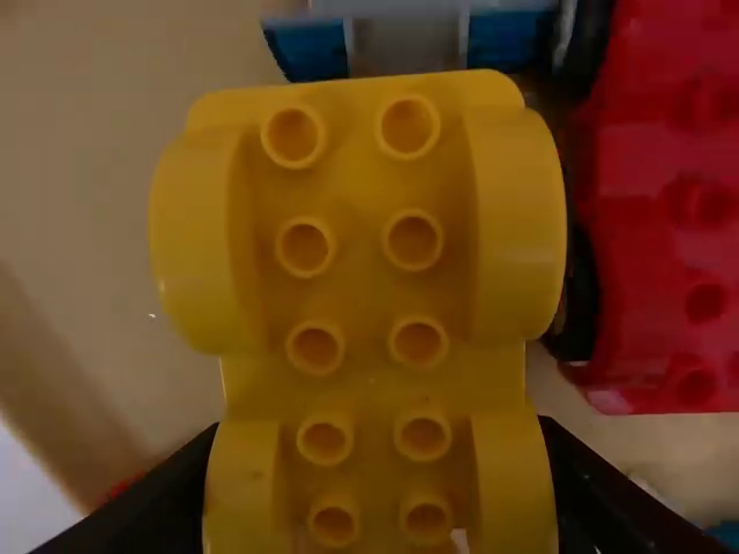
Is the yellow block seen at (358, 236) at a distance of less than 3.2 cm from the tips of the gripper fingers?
nope
